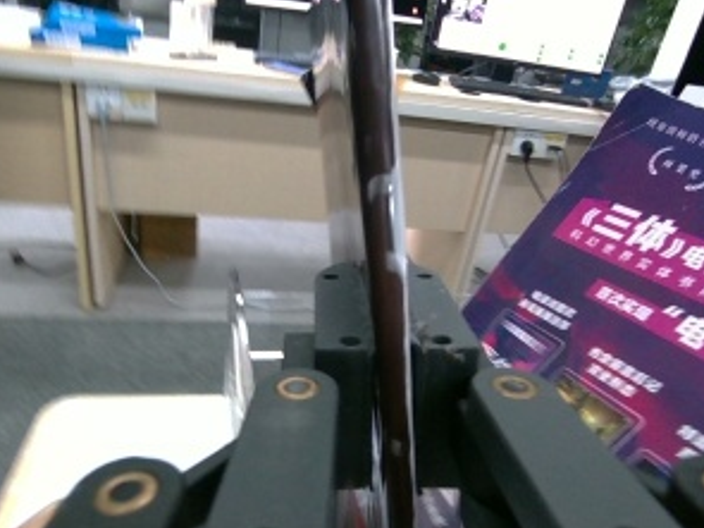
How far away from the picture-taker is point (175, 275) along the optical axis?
179.9 centimetres

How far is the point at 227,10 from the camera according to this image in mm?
3584

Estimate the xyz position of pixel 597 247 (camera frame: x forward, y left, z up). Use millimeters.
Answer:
(246, -114, 8)

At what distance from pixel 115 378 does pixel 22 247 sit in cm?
85.6

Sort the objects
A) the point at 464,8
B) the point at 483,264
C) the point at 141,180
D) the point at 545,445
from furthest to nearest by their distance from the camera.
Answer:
the point at 483,264 > the point at 464,8 > the point at 141,180 > the point at 545,445

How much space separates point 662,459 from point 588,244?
0.328 feet

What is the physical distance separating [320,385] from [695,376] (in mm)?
178

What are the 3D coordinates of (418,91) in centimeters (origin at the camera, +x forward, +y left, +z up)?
(146.9, -18.6, 48.5)

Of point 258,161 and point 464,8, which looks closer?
point 258,161

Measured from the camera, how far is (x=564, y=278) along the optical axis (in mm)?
253

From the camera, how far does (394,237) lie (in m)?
0.074

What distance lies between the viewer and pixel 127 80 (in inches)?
49.73

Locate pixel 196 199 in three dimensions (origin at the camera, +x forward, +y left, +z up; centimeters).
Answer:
(146.8, 44.7, 18.5)

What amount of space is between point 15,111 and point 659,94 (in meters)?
1.446

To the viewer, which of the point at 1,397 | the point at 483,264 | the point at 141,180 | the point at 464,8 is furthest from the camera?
the point at 483,264

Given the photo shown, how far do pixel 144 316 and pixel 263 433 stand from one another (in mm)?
1625

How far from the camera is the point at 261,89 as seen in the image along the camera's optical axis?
133.6 cm

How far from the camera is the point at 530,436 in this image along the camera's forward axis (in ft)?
0.206

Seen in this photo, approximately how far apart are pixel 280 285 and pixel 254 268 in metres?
0.149

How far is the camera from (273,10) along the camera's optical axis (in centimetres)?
164.6

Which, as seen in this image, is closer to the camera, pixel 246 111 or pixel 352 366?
pixel 352 366

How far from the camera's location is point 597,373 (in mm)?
220

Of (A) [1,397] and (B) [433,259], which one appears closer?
(A) [1,397]
